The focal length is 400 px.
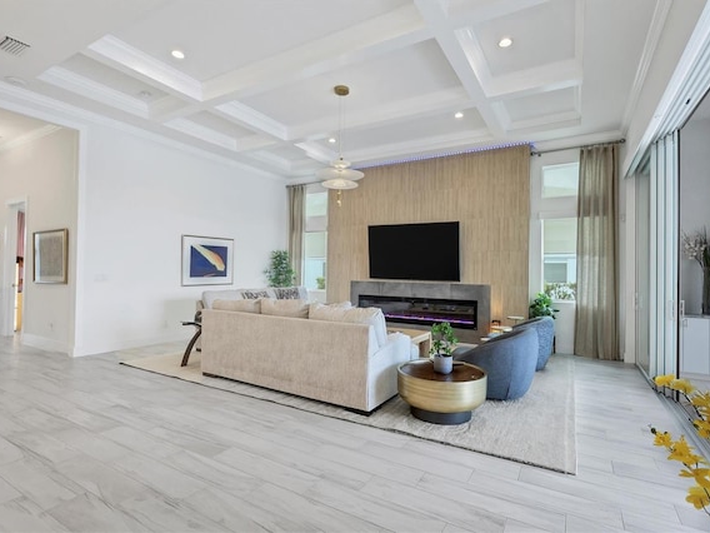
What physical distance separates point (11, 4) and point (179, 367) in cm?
398

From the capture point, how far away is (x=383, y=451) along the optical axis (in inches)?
114

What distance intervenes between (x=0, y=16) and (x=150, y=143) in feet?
10.4

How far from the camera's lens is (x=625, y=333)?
580 cm

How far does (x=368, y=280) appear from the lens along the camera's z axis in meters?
8.21

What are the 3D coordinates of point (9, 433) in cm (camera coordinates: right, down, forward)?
(-270, 130, 316)

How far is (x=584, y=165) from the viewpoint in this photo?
20.2ft

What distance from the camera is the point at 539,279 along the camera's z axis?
21.5ft

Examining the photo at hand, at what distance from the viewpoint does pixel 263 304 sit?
4.41 m

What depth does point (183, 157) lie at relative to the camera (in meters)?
7.23

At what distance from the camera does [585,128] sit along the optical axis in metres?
5.78

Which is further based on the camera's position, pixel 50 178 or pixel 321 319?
pixel 50 178

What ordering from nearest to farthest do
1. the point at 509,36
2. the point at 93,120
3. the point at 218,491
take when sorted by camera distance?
1. the point at 218,491
2. the point at 509,36
3. the point at 93,120

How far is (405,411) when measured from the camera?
12.0 ft

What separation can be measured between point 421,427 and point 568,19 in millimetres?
3934

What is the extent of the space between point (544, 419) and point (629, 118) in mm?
4215

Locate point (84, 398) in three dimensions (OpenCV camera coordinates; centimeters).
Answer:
(-267, 130, 398)

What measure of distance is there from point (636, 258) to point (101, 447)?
664 cm

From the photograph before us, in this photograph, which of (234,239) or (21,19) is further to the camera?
(234,239)

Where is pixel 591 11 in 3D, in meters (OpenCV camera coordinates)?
(2.00, -2.15, 3.31)

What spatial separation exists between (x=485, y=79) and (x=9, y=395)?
242 inches

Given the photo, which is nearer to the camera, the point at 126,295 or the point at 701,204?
the point at 701,204

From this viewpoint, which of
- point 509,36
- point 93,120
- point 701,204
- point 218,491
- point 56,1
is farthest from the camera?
point 93,120
